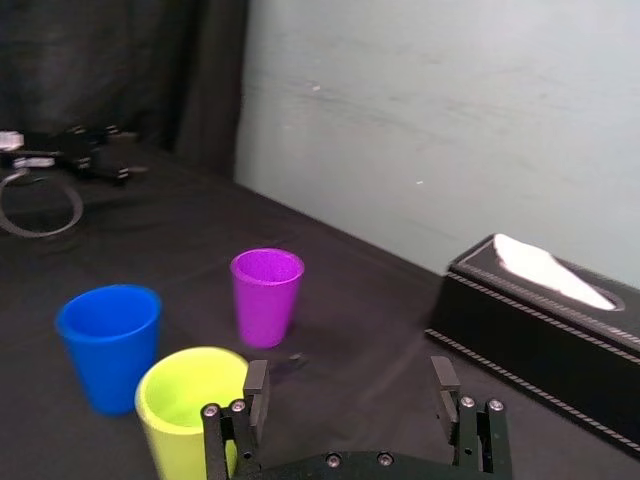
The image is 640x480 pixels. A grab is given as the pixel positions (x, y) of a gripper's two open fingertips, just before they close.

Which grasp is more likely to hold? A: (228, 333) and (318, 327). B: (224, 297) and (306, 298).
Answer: B

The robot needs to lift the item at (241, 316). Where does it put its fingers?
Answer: [[221, 289], [309, 295]]

